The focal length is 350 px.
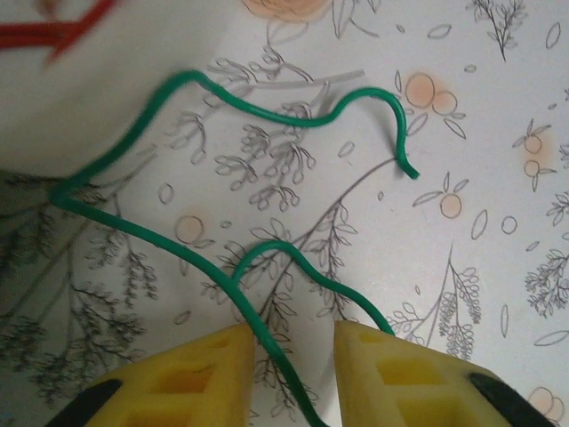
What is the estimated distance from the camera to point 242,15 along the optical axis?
0.390ft

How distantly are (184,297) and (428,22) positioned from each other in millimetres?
129

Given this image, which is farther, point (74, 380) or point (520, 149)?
point (520, 149)

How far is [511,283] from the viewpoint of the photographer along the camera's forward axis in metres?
0.12

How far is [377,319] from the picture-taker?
11.3 centimetres

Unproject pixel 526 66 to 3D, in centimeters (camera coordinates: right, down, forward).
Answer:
(8.9, -5.5, 12.7)

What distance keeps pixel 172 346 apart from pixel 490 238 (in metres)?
0.11

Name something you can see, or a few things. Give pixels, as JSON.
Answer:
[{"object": "green cable", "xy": [267, 111]}]

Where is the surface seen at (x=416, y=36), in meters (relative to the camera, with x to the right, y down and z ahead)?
(0.047, -0.065, 0.124)

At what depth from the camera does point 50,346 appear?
0.10 meters

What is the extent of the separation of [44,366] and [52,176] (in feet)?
0.19

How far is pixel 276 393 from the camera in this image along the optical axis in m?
0.11

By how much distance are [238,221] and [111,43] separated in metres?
0.07

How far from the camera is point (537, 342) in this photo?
11.9 cm

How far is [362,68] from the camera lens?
4.78 inches

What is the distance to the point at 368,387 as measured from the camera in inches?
2.40
